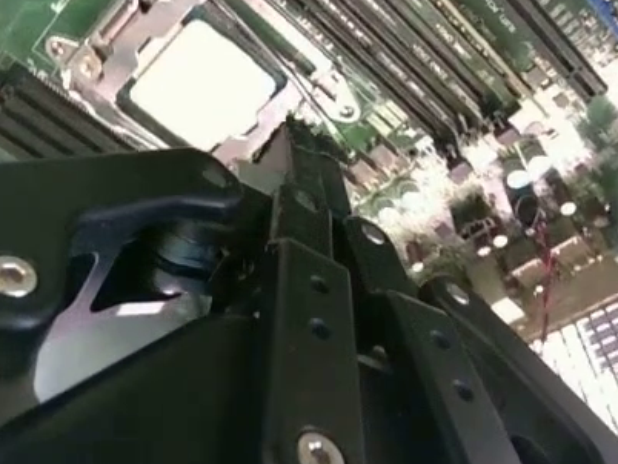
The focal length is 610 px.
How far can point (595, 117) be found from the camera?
23.0 cm

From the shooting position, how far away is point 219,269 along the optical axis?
0.364 feet

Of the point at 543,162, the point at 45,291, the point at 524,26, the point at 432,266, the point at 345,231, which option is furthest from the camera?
the point at 432,266

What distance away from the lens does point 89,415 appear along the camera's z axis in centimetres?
6.3

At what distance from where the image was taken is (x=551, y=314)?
0.849 feet

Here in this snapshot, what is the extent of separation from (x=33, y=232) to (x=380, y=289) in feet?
0.189

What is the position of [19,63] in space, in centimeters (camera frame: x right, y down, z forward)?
(-10.8, -6.3, 21.6)

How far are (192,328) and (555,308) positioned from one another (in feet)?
0.694

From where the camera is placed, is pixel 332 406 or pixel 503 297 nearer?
pixel 332 406

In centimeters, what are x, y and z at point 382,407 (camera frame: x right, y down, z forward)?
(1.0, 2.4, 8.5)

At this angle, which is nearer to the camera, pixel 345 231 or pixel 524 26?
pixel 345 231

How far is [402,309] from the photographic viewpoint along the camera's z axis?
0.098 metres

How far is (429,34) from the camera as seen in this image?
0.207m

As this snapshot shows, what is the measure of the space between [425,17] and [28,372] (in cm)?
17.4

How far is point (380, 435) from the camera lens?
0.264ft

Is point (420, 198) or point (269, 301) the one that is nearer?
point (269, 301)

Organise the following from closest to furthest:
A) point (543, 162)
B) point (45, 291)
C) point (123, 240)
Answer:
1. point (45, 291)
2. point (123, 240)
3. point (543, 162)

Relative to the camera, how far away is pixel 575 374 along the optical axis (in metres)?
0.238

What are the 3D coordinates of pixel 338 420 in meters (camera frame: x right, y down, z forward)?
(0.003, 0.021, 0.071)

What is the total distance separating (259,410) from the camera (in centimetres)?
6.8

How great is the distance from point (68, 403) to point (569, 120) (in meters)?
0.216

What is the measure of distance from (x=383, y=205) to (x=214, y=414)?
19.2cm

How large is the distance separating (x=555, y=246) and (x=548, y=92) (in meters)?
0.066
